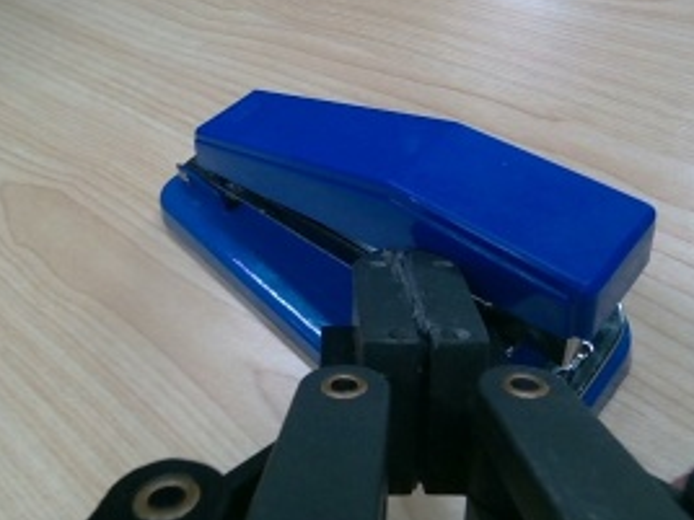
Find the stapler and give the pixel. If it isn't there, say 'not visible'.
(418, 184)
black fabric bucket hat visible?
No
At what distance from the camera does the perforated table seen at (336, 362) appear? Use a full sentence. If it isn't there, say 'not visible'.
not visible
